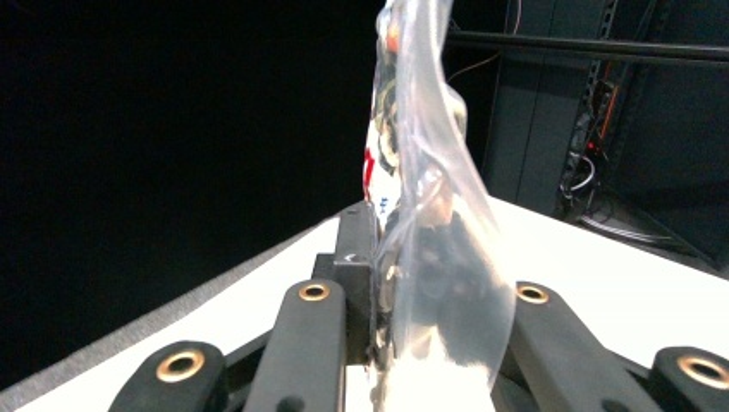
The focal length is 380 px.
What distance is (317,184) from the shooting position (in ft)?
3.572

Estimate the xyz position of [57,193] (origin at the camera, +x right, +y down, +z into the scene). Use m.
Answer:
(-0.556, -0.023, 0.673)

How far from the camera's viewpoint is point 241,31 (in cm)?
80.1

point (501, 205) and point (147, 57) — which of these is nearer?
point (501, 205)

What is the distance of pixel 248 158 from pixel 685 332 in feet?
2.784

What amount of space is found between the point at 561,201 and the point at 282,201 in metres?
0.977

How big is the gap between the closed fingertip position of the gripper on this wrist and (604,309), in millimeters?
274

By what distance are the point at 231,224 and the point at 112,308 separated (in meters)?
0.307

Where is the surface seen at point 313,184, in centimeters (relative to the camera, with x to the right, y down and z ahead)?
(-14.4, -6.1, 107.9)

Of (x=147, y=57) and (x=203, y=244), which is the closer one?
(x=147, y=57)

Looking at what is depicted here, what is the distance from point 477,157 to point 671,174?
66.6 centimetres

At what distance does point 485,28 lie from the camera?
1.070 meters

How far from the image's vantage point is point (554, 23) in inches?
38.15

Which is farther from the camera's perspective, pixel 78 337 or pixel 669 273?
pixel 78 337

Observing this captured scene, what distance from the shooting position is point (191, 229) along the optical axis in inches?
34.31

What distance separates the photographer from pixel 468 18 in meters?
1.086

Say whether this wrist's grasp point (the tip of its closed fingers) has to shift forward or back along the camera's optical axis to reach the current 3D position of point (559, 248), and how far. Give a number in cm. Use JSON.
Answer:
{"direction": "forward", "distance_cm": 25.8}

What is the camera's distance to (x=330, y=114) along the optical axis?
1036 millimetres

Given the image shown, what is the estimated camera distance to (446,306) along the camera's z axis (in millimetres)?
68

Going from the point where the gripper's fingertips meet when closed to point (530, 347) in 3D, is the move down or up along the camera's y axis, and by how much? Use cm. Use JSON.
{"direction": "down", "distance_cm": 1.7}

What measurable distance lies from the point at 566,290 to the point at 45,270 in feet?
2.836

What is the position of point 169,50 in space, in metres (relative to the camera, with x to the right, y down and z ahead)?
(-0.377, -0.302, 0.720)

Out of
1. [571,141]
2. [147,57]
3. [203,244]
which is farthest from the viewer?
[571,141]

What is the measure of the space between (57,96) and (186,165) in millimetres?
248

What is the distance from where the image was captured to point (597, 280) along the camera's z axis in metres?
0.329

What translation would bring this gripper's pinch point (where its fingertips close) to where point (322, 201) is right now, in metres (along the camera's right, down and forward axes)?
(-0.133, -0.018, 1.011)

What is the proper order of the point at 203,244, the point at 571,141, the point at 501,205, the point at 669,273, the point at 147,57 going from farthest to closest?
the point at 571,141 → the point at 203,244 → the point at 147,57 → the point at 501,205 → the point at 669,273
